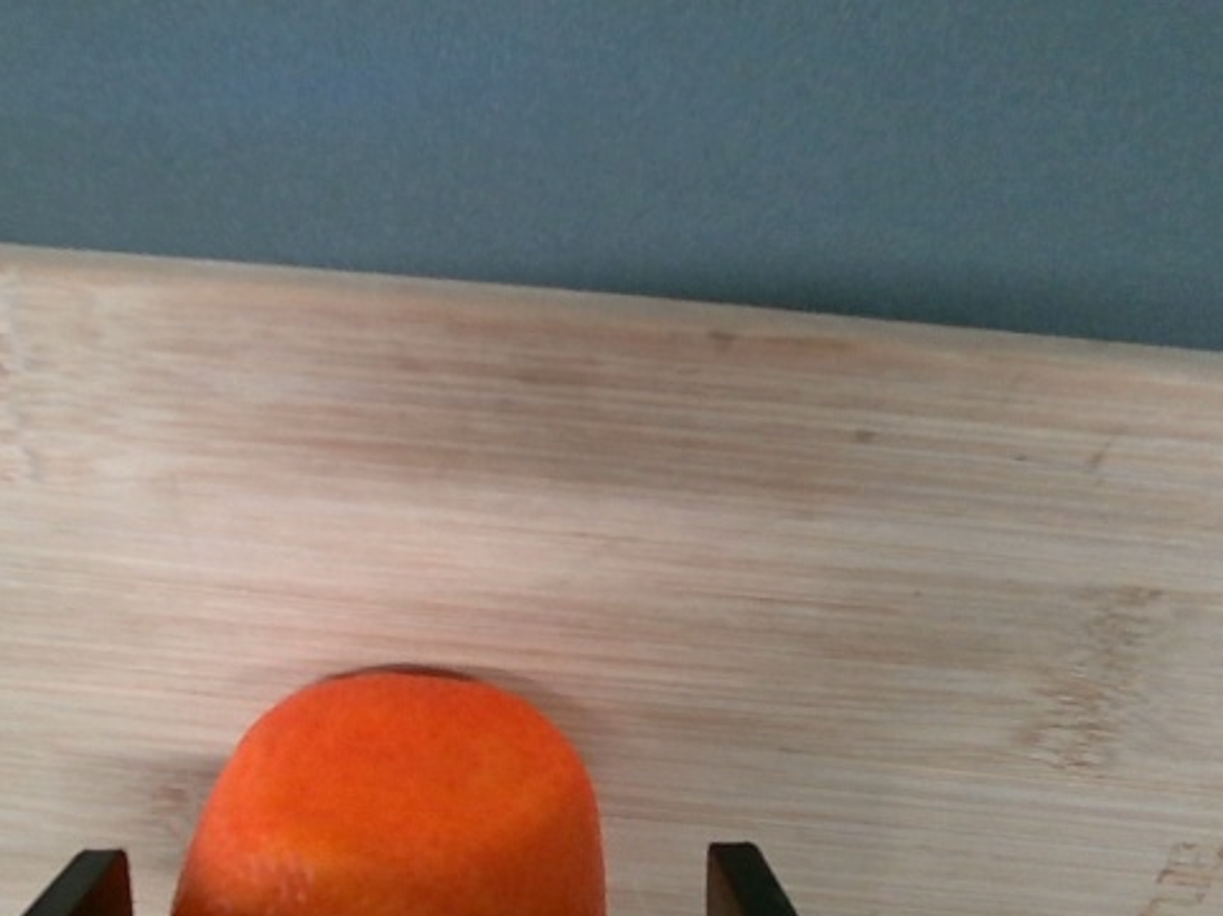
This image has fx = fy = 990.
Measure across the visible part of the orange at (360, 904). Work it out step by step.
Physical size ~ 6.3 cm
Edges: (176, 904), (603, 904)
Size in pixels = 603 - 176 = 427 px
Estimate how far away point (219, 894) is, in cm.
13.7
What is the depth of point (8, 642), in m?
0.175
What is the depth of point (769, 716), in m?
0.171
